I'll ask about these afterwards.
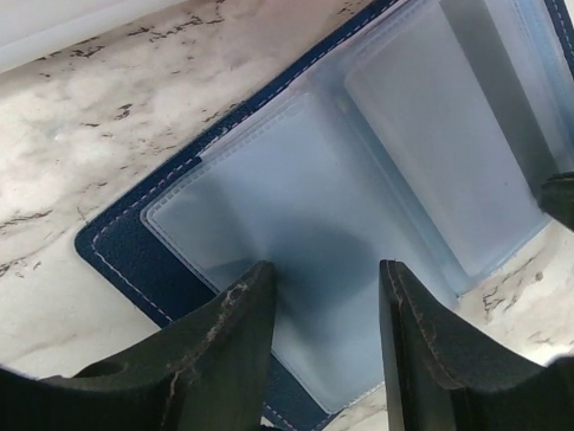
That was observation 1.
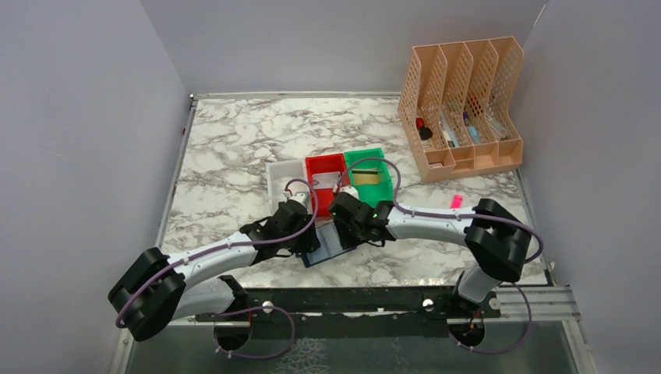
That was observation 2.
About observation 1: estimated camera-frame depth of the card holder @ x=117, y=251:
5.6 in
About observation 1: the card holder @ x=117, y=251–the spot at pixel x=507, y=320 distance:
5.8 in
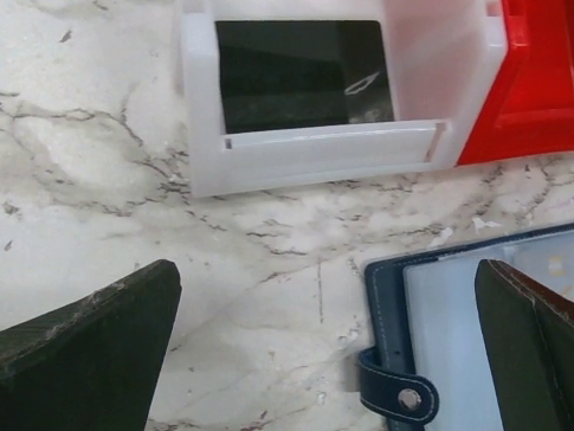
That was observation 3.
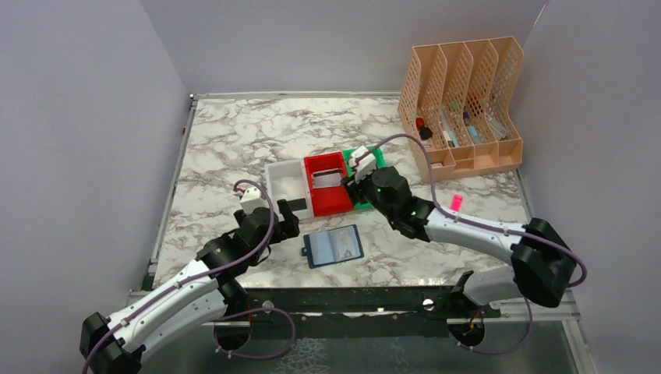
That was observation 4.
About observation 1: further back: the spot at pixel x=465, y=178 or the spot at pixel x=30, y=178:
the spot at pixel x=465, y=178
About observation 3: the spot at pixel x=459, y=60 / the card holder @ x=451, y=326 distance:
5.1 in
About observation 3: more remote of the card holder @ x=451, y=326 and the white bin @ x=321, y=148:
the card holder
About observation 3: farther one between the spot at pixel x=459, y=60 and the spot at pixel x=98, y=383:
the spot at pixel x=459, y=60
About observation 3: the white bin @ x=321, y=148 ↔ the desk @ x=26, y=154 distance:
4.7 in
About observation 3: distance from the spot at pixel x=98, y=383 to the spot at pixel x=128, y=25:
6.9 in
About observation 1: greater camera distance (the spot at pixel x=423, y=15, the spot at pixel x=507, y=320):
the spot at pixel x=507, y=320
